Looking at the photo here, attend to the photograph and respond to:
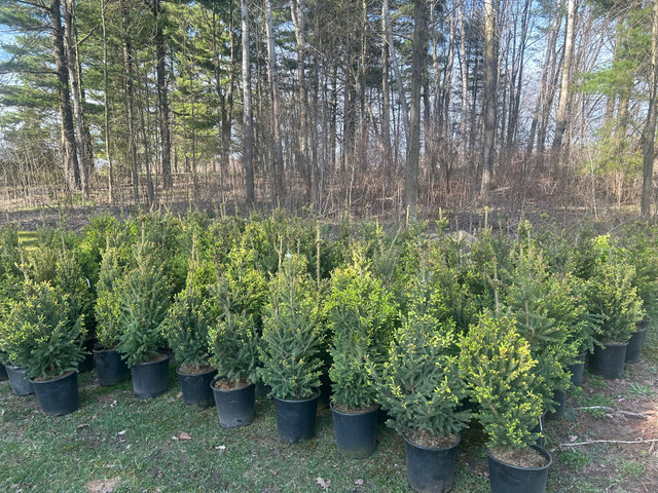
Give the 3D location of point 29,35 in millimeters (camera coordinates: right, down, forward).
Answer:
(-11661, -8220, 16156)

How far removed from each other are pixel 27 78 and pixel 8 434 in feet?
69.1

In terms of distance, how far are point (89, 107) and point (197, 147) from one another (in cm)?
538

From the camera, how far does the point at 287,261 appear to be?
3.64 metres

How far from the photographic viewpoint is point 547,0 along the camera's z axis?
2475cm

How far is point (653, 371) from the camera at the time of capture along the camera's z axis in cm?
468

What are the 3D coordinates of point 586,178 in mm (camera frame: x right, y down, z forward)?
(8422, -2236, 13578)

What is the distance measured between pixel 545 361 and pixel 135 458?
10.3ft

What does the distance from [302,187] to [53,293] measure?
9802 millimetres

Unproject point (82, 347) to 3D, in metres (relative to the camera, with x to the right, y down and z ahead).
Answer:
(-2.65, 1.09, 4.47)

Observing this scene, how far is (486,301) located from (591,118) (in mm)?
15454

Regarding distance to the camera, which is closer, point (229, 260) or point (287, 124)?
point (229, 260)

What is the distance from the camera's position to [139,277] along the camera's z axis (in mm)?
4133

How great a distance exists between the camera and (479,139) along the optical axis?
17.1 m

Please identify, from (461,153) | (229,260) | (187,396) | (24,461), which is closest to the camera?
(24,461)

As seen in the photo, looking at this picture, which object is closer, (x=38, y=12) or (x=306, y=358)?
(x=306, y=358)

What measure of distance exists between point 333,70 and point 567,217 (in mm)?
12455

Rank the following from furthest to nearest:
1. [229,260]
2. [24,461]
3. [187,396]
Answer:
[229,260] → [187,396] → [24,461]

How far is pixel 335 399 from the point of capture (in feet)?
10.7

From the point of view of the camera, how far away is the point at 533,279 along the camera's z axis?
10.7 ft

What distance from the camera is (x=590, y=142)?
1402 cm

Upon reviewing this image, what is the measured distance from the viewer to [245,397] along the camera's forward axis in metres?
3.67

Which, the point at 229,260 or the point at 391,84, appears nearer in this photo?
the point at 229,260
